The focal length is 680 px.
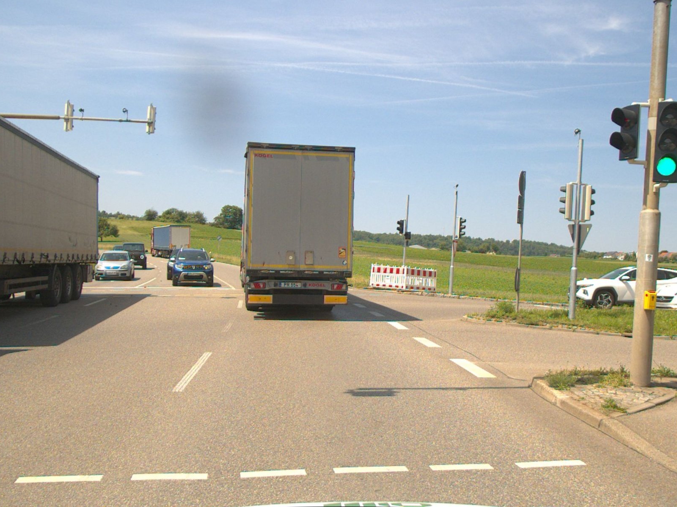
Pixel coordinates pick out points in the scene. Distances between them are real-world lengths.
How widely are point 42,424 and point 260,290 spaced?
9594mm

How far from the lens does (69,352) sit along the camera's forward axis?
10.6 m

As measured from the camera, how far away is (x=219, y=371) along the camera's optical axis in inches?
359

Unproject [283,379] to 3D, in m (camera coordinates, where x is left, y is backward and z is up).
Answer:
(0.69, -8.50, -1.50)

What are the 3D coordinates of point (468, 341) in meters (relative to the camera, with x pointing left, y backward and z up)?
(-2.48, -13.05, -1.60)

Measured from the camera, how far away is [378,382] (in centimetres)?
842

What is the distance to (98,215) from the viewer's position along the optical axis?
2359 centimetres

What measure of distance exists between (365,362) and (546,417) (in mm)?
3704

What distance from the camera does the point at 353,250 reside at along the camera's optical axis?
52.0 feet

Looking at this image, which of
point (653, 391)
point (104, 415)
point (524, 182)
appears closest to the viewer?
point (104, 415)

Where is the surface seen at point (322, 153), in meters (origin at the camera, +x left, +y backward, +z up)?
(0.36, -15.67, 2.20)

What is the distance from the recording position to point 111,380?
27.2ft

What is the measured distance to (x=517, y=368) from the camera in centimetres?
964

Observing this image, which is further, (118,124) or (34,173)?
(118,124)

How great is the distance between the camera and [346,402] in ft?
23.8

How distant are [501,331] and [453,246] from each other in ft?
47.1

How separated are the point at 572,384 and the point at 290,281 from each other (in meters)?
12.2

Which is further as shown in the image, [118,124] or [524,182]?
[118,124]

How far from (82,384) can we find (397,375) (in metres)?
3.90

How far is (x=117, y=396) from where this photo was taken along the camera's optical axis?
7.43m

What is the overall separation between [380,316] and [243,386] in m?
10.3

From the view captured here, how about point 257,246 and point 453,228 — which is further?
point 453,228

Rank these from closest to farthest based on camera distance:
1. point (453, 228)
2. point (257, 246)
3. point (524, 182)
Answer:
point (257, 246)
point (524, 182)
point (453, 228)
